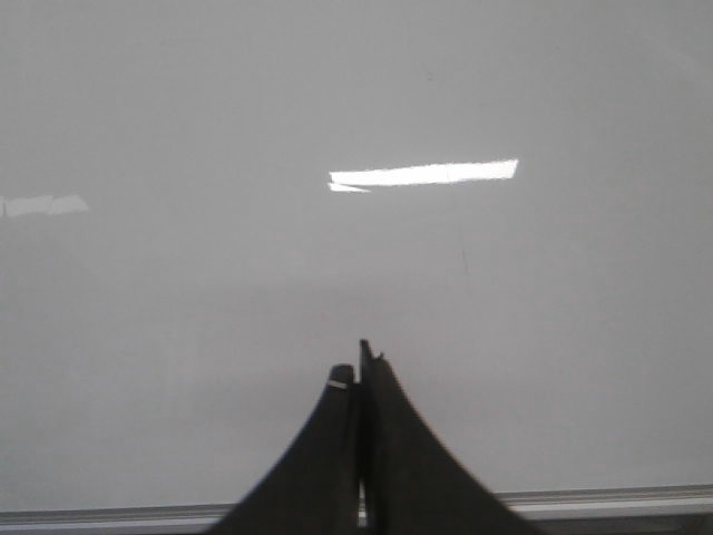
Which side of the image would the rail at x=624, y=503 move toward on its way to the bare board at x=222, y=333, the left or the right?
left
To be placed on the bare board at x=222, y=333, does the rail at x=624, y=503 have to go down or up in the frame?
up
